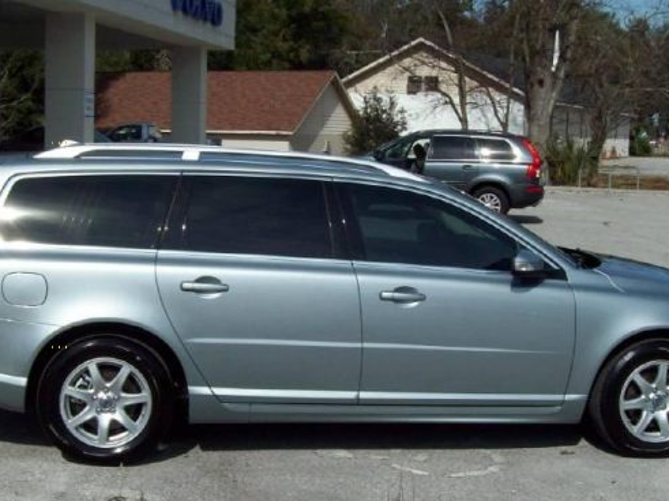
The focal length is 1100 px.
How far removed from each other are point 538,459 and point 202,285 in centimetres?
223

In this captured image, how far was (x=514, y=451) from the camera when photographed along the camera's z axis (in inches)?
261

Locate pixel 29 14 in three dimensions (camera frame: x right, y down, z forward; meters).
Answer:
(-6.77, -5.24, 24.54)

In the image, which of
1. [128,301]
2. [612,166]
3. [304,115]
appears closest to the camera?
[128,301]

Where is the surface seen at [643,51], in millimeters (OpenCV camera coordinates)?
(13163, -8488, 47286)

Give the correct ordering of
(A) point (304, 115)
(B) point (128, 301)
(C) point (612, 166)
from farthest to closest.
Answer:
(C) point (612, 166) → (A) point (304, 115) → (B) point (128, 301)

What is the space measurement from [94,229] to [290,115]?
39621 mm

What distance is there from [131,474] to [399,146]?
18930 millimetres

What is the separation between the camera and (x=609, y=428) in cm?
641

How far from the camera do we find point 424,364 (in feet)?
20.3

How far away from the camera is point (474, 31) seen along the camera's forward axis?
47.3 m

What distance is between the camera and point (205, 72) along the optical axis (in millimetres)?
30192

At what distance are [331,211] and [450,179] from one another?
1608 centimetres

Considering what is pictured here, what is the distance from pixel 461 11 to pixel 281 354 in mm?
43534

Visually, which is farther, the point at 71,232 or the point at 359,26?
the point at 359,26

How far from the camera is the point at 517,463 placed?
6388 mm

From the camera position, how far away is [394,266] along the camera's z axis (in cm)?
624

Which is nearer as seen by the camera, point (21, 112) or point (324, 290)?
point (324, 290)

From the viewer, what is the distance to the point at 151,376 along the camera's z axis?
603 centimetres

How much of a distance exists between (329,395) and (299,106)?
40.5 meters

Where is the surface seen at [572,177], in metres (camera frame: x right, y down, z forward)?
(9.24, -2.82, 42.92)

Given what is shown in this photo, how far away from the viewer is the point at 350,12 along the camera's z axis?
6802 centimetres

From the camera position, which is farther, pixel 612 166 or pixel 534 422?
pixel 612 166
